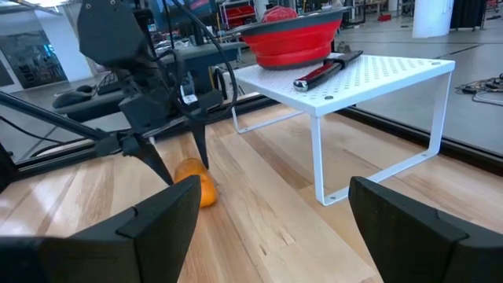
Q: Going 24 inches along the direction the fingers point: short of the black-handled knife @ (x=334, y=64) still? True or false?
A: False.
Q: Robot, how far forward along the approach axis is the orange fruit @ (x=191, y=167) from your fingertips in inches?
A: 9.5 inches.
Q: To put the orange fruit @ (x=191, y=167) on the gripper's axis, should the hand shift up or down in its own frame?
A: Down.
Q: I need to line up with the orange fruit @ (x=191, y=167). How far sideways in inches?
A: 3.9 inches to the left.
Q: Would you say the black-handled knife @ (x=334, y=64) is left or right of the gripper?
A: Right.
